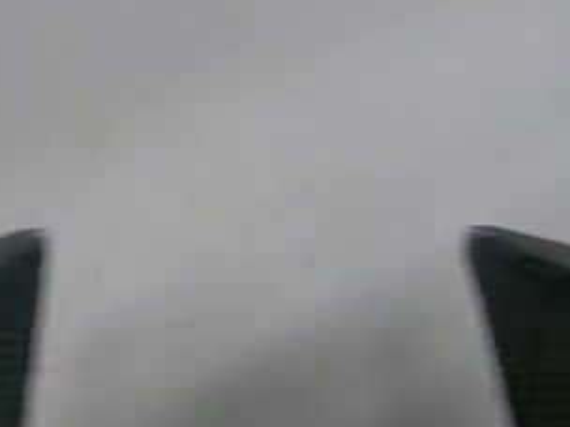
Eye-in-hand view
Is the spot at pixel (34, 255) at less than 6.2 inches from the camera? yes
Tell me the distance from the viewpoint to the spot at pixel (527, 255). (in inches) 3.6 inches
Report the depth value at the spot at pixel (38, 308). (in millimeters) 96 millimeters
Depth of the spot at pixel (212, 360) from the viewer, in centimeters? 14.1 centimeters
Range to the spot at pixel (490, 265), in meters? 0.102 meters
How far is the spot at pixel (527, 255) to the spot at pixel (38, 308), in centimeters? 6.1 centimeters
